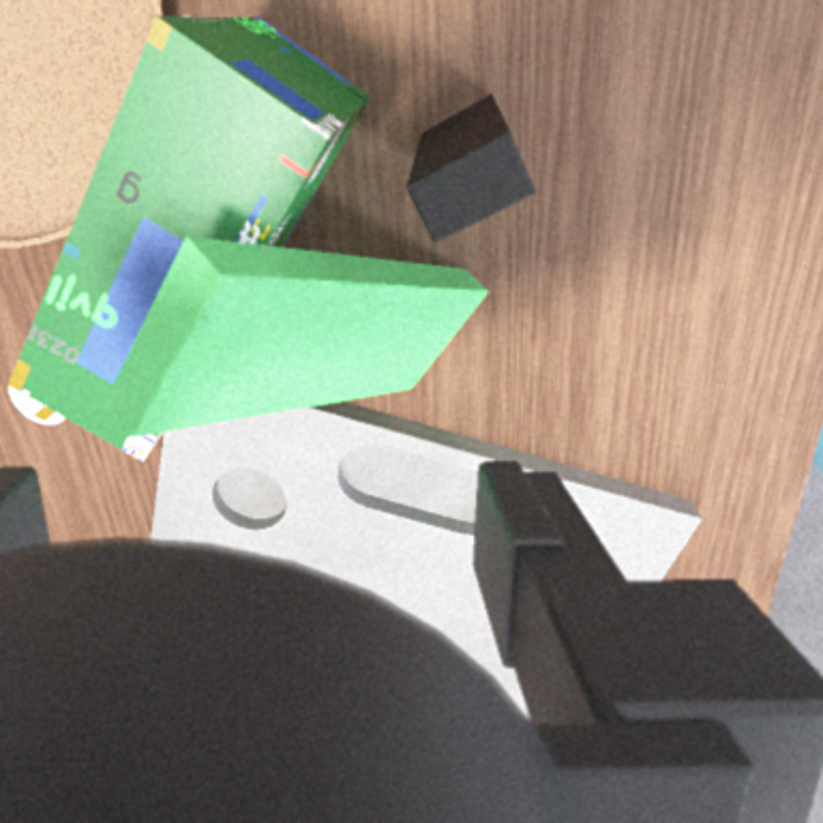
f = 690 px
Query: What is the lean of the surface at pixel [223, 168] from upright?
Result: 90°.
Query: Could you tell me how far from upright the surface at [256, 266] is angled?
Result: 1°.
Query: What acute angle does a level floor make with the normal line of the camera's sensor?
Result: 60°.
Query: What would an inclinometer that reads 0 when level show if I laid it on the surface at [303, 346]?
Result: 55°.
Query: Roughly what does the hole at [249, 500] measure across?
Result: 3 cm.
